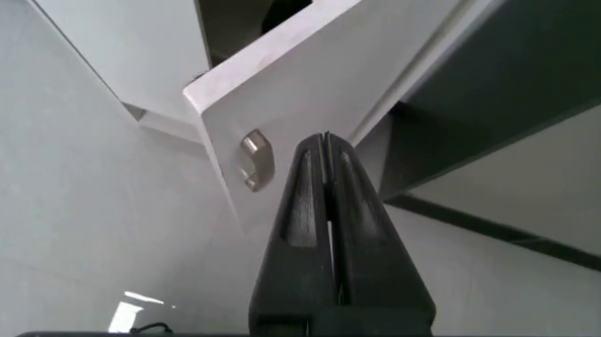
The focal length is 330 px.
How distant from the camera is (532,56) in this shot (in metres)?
0.48

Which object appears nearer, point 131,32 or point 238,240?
point 131,32

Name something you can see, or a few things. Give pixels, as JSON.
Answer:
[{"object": "door handle", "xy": [253, 159]}]

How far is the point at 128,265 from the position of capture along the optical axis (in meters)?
0.91

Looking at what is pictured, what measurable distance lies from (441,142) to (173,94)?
573 mm

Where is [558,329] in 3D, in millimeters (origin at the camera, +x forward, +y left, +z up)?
(1017, -782, -488)

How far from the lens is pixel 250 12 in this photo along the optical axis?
2.214ft

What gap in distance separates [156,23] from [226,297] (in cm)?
71.6

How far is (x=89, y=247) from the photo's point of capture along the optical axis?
0.91 m

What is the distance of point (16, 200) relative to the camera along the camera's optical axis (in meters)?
0.91

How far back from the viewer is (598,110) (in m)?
0.39

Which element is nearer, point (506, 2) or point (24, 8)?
point (506, 2)

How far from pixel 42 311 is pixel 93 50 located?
0.70 metres

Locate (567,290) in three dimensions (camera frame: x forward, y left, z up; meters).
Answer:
(1.046, -0.832, -0.383)

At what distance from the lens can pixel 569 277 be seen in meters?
1.06

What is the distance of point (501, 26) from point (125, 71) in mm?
719

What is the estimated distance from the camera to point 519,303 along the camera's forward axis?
1.02 meters

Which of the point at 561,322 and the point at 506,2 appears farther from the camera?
the point at 561,322
